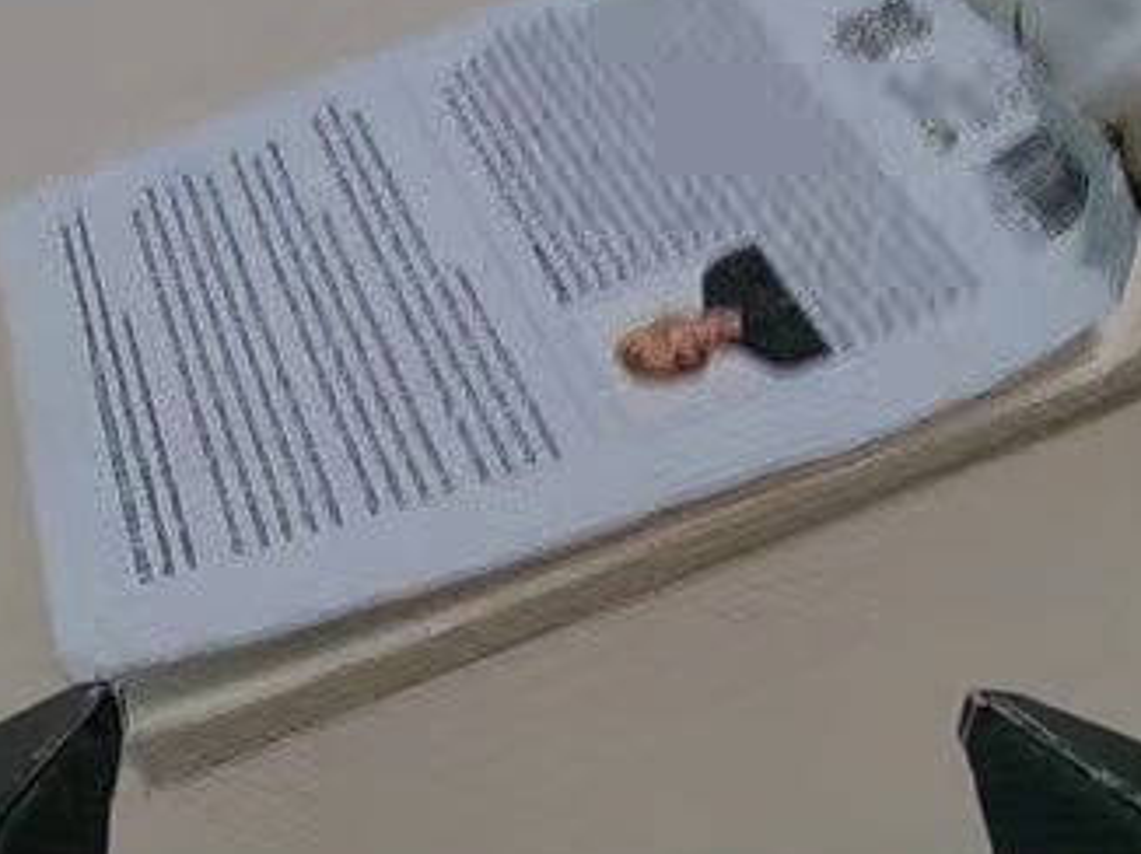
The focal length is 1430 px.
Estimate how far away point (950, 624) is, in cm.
23.8
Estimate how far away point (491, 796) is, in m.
0.237
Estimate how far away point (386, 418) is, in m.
0.261
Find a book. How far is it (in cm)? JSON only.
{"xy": [589, 288], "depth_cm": 27.0}
